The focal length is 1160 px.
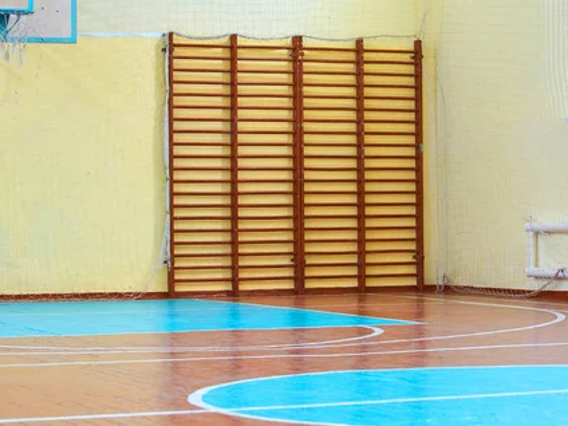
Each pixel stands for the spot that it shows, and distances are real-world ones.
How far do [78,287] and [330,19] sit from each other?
4.32m

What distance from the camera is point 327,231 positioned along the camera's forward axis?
1365cm

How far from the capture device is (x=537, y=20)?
1221 centimetres

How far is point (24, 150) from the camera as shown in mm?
12885

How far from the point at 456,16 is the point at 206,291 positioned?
4309mm

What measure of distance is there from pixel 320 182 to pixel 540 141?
2717mm

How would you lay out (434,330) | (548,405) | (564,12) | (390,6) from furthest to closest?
(390,6) → (564,12) → (434,330) → (548,405)

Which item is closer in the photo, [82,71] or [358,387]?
[358,387]

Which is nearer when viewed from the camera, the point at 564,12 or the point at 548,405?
the point at 548,405

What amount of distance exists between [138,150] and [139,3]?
1697 mm

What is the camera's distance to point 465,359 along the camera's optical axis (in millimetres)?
6461

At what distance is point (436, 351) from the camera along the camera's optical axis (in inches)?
272

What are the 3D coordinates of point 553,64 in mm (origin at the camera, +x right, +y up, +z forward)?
(2808, 1540, 11998)

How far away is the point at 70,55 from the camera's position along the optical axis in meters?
13.1

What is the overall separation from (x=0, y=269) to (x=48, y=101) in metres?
1.95

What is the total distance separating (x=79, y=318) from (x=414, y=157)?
522 centimetres

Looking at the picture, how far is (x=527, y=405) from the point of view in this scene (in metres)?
4.75

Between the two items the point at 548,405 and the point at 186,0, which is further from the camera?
the point at 186,0

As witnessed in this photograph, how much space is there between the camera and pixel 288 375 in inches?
228

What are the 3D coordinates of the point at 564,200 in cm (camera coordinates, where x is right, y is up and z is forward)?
(289, 13, 1189)

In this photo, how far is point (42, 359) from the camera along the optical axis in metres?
6.82

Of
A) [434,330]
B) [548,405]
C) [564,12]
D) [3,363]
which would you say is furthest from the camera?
[564,12]

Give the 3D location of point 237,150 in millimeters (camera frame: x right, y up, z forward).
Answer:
(-532, 717, 13313)
